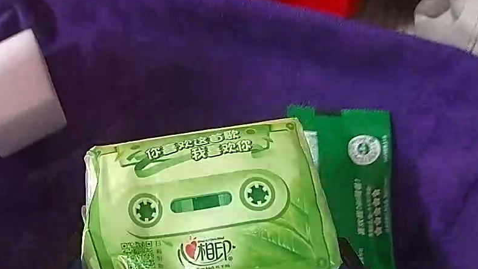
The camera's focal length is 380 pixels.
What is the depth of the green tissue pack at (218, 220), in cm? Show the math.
Physical size: about 7.2 cm
Endpoints: (82, 241), (327, 205)
Apparent size = sqrt((327 - 82)^2 + (241 - 205)^2) = 248 px
Depth = focal length * physical size / apparent size = 380 * 7.2 / 248 = 11.0 cm
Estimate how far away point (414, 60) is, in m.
0.166
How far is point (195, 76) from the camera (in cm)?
21.9
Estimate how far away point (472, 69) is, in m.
0.148
